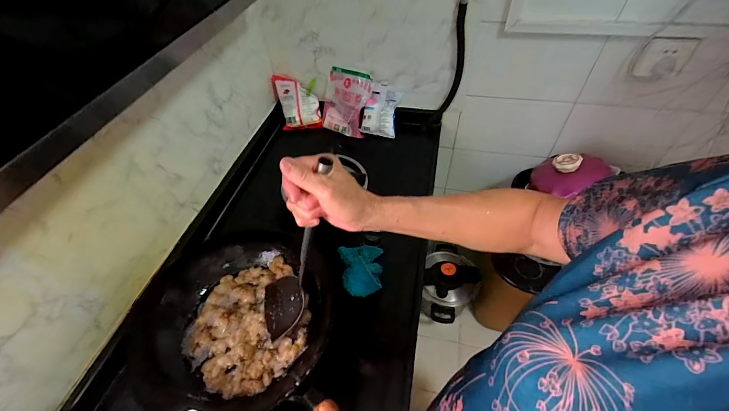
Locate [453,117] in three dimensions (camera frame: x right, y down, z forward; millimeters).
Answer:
(302, -300, 1078)

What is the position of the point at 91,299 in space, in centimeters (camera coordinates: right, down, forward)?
(-48.2, 16.6, 56.0)

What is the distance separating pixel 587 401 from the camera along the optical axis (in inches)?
7.36

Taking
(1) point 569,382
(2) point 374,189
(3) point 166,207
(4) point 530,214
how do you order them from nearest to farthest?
(1) point 569,382 < (4) point 530,214 < (3) point 166,207 < (2) point 374,189

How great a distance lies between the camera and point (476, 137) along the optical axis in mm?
1126

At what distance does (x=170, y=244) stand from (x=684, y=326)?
0.815 m

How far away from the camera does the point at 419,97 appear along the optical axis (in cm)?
107.2

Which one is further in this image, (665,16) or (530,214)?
(665,16)

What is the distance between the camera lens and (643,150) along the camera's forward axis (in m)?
1.037

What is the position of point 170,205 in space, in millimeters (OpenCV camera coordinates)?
(-430, -1, 705)

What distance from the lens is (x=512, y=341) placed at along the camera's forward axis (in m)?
0.243

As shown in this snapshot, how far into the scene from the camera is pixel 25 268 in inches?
18.00

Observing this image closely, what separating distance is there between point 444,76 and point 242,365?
3.094ft

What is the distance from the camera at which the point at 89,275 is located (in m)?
0.541

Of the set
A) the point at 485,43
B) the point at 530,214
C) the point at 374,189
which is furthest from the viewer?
the point at 374,189

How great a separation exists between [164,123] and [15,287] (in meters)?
0.368

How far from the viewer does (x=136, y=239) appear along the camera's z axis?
2.038 ft

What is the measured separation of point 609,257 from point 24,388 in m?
0.743

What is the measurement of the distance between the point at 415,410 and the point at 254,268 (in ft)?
3.456

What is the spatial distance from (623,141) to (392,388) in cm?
105.9

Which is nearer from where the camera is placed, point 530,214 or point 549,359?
point 549,359

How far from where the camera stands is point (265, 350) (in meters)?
0.531

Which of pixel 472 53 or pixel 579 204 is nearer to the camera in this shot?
pixel 579 204
